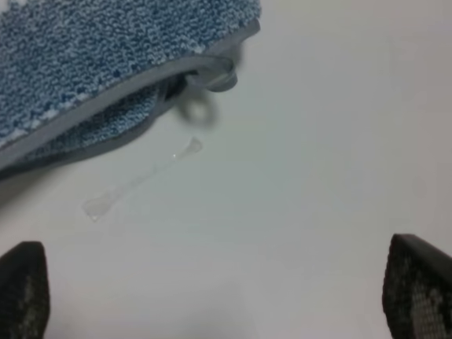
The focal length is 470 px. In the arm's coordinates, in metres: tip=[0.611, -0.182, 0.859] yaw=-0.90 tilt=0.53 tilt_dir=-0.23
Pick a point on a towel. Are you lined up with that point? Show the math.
Towel: at (70, 53)
Where the gripper would land: (102, 201)
Error right in the image ≈ -0.019 m
Error up in the image ≈ 0.066 m
Image right, in the arm's axes = (cos(yaw), sin(yaw)) = (cos(-0.90), sin(-0.90)) = (0.622, -0.783)
Image up, in the arm's axes = (-sin(yaw), cos(yaw)) = (0.783, 0.622)
Move = error right · image right + error up · image up = -0.019 · (0.622, -0.783) + 0.066 · (0.783, 0.622) = (0.040, 0.056) m
Target = tip + move = (0.611, -0.182) + (0.040, 0.056) = (0.651, -0.126) m
Distance to move = √(0.040² + 0.056²) = 0.069 m
Lined up (within 0.02 m)? 0.069 ≥ 0.02, so no
